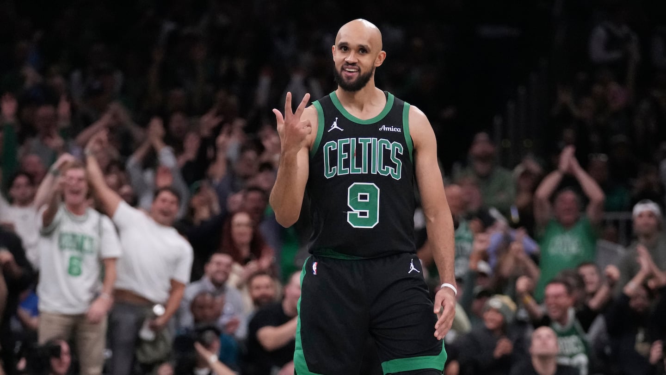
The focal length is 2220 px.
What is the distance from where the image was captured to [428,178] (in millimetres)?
10219

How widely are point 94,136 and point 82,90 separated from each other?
24.7 feet

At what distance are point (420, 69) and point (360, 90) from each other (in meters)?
19.0

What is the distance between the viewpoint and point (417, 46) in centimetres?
2948

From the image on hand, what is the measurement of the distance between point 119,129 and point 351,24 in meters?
14.8

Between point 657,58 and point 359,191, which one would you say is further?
point 657,58

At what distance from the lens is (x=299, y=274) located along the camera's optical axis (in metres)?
17.2

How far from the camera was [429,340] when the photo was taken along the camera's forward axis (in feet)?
32.6

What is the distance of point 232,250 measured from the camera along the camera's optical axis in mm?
19906

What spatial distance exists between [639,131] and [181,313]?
390 inches

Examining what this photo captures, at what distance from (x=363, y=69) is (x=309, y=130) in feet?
2.46

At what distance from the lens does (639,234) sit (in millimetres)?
20844

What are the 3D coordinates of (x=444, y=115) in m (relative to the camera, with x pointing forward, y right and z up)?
(27.66, 1.39, 0.90)

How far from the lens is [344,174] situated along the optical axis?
10.0m

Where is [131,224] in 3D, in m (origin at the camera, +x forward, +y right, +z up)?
(18.11, -1.65, -0.30)

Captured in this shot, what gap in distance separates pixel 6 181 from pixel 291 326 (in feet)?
18.1

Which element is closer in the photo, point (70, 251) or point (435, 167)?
point (435, 167)

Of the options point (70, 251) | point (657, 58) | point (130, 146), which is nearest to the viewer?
point (70, 251)

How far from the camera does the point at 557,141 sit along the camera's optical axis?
2730 cm

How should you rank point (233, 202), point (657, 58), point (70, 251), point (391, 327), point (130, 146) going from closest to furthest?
point (391, 327) → point (70, 251) → point (233, 202) → point (130, 146) → point (657, 58)

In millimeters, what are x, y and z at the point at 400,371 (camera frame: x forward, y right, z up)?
(9898, 300, -823)

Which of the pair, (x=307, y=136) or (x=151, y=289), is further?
(x=151, y=289)

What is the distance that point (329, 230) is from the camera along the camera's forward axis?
32.9 ft
